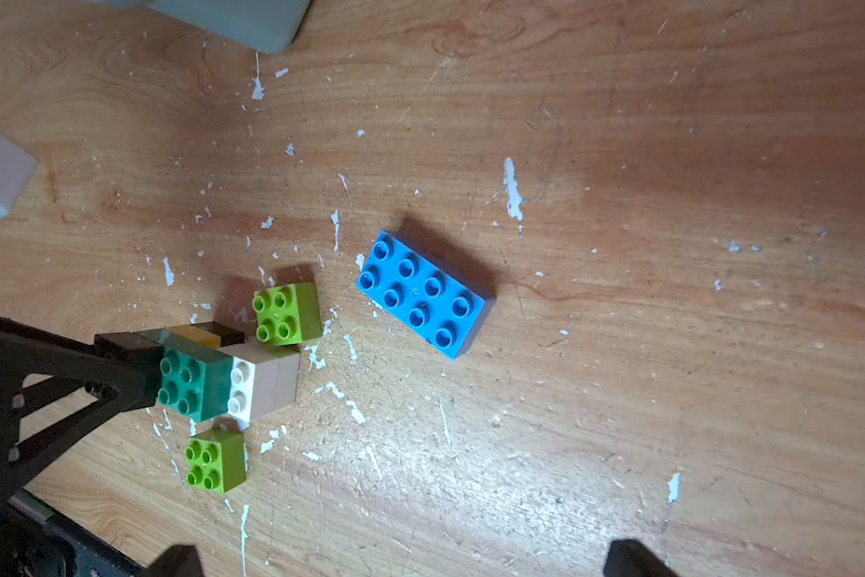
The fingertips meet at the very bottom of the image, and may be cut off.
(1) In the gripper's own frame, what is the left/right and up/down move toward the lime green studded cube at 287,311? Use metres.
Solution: left 0.068 metres; down 0.032 metres
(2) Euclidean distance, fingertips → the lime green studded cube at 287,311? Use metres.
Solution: approx. 0.186 metres
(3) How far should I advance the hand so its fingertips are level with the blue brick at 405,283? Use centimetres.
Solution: approx. 14.2 centimetres
